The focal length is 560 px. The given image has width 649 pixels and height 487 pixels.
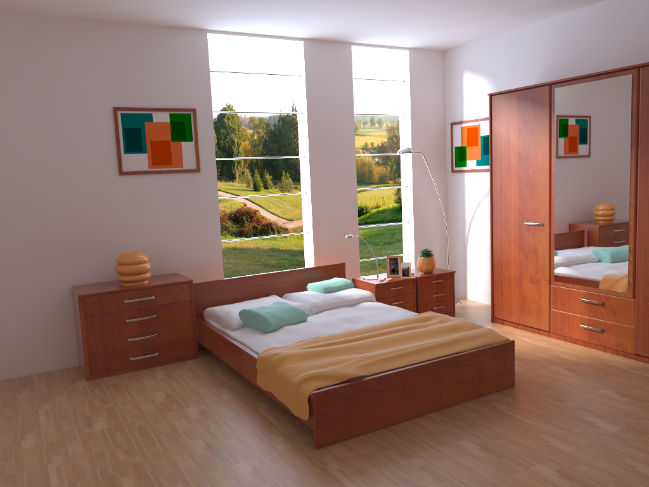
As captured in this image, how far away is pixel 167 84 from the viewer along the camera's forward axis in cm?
448

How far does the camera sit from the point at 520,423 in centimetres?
302

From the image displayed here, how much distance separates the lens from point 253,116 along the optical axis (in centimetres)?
705

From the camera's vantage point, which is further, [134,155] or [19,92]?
[134,155]

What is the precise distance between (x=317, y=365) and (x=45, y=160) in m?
2.57

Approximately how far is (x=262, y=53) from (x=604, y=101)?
14.3ft

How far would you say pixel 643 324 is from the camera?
381 cm

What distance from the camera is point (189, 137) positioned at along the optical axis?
4603mm

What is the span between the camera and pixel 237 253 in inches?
280

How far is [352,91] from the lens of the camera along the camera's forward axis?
17.5 feet

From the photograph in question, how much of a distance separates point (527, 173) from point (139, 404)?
335 centimetres

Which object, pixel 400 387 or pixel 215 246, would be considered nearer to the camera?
pixel 400 387

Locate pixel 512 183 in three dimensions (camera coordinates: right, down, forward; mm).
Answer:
(1559, -497, 4662)

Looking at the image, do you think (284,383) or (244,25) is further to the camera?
(244,25)

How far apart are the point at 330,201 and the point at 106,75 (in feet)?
7.20

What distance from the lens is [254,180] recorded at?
7.13 metres

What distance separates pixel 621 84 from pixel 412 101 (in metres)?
2.25

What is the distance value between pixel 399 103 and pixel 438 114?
42 cm

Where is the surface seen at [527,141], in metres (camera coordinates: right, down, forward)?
(1.62, -0.81, 4.49)

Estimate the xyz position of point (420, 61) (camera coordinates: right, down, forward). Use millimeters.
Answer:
(976, -1851, 5711)

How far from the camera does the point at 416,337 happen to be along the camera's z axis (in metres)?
3.53

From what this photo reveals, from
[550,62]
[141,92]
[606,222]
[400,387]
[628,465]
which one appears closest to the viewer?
[628,465]

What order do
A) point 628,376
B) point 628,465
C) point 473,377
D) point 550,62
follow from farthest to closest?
1. point 550,62
2. point 628,376
3. point 473,377
4. point 628,465
